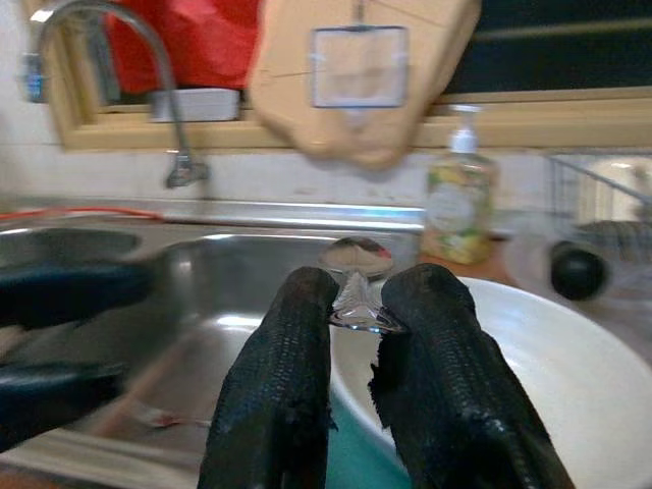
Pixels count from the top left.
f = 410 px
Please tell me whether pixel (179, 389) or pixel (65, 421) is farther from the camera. pixel (179, 389)
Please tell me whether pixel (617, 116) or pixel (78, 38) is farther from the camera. pixel (78, 38)
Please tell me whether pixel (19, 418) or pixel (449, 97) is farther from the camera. pixel (449, 97)
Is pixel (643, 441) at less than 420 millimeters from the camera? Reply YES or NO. YES
